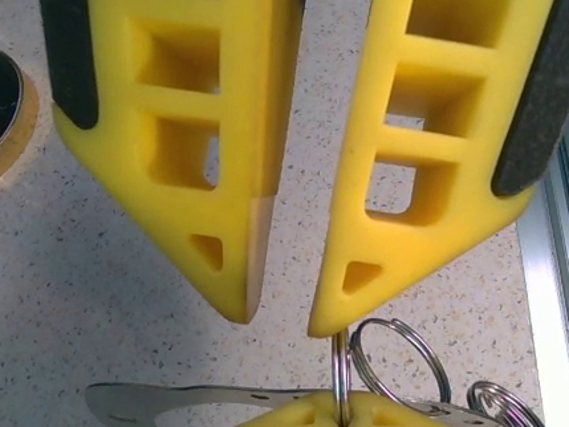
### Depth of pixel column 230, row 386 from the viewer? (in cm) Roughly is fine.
31 cm

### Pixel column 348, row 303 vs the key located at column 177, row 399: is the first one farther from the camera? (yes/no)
no

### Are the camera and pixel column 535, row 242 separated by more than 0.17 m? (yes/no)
yes

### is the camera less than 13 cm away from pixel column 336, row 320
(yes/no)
yes

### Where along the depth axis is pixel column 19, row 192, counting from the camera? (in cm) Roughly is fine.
42 cm

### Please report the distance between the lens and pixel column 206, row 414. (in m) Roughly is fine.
0.31 m

